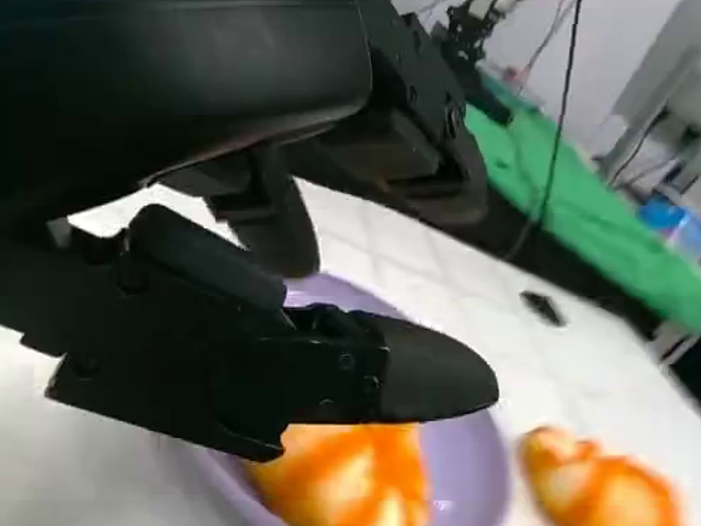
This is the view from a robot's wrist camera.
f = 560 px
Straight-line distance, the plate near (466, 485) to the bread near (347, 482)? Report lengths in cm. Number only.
10.4
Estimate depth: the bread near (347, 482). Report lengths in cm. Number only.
22.2
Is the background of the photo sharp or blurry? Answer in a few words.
Blurry and out of focus
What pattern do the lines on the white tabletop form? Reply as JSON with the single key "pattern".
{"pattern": "grid"}
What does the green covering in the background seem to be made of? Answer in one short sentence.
It seems to be made of fabric.
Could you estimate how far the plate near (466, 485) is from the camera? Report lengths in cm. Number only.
29.8
